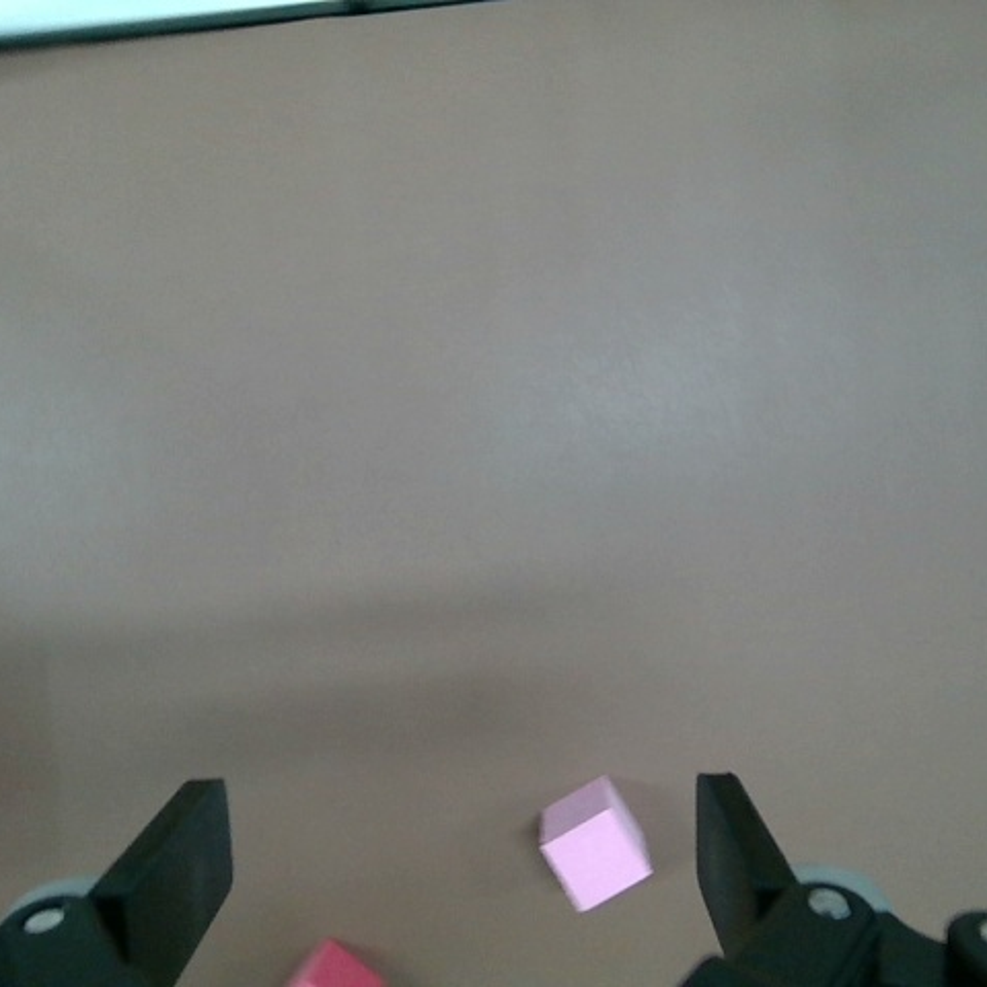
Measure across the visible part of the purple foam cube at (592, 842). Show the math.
Physical span ≈ 8.1 cm
Endpoints: (566, 796), (620, 891)
Apparent span = √((620 − 566)² + (891 − 796)²) = 109 px
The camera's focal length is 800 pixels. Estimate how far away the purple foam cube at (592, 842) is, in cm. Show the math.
Distance from the camera = focal length × physical span ÷ apparent span = 800 × 8.1 ÷ 109 = 59.4 cm
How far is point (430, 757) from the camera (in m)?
0.655
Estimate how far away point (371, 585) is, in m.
0.653
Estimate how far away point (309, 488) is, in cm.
65.3
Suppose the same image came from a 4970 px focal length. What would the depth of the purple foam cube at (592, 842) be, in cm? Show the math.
Distance from the camera = focal length × physical span ÷ apparent span = 4970 × 8.1 ÷ 109 = 369.3 cm
